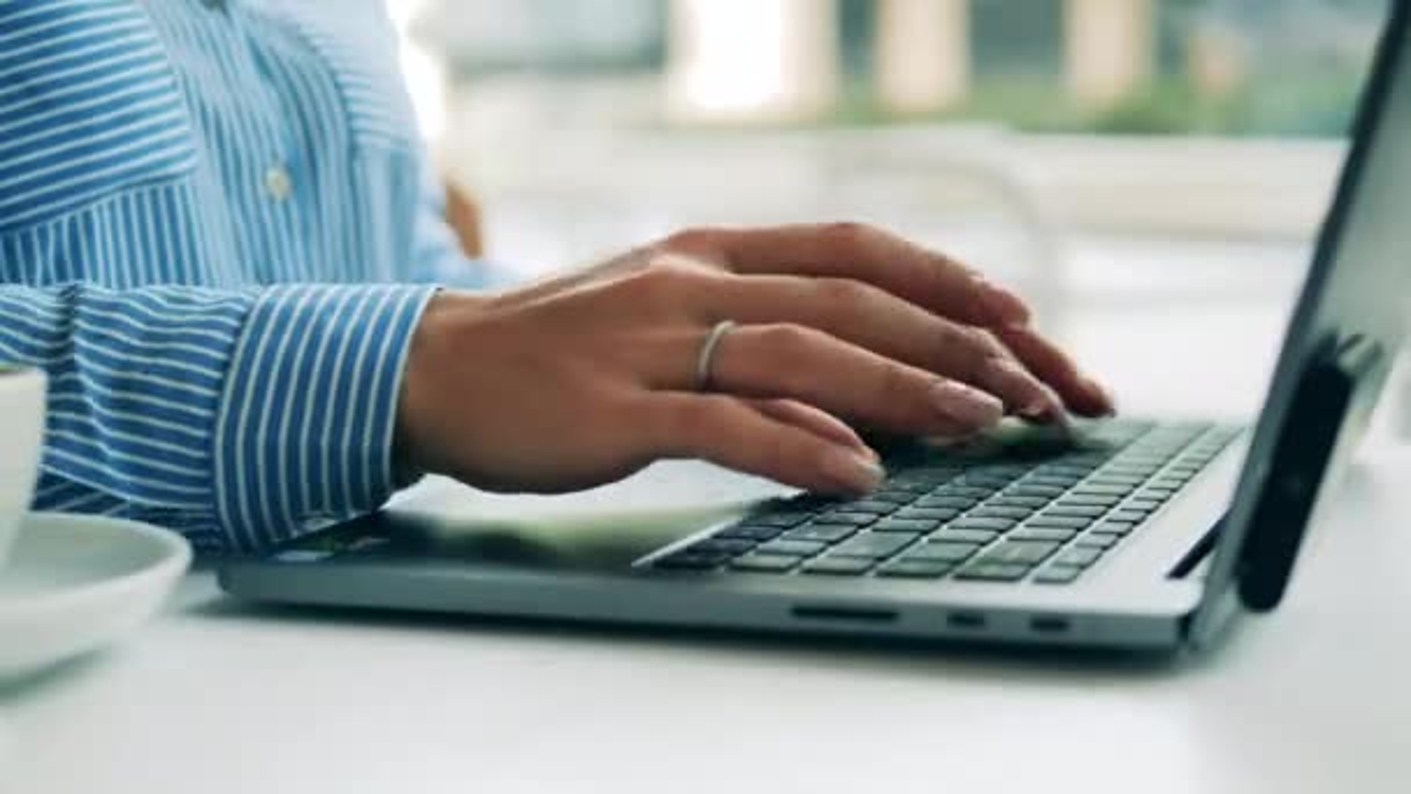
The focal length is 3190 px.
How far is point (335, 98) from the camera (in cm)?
120.3
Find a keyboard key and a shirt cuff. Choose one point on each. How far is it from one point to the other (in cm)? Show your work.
Keyboard key: at (873, 544), depth ≈ 83.6 cm
Shirt cuff: at (312, 407), depth ≈ 91.9 cm
Offset in the image plane ≈ 16.1 cm
Depth offset = 91.9 - 83.6 = 8.3 cm
Straight-line distance = sqrt(offset in the image plane^2 + depth offset^2) = sqrt(16.1^2 + 8.3^2) = 18.1 cm
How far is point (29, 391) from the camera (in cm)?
76.9
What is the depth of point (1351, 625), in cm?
82.6
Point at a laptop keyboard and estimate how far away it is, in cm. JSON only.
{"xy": [975, 514], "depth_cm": 87.8}
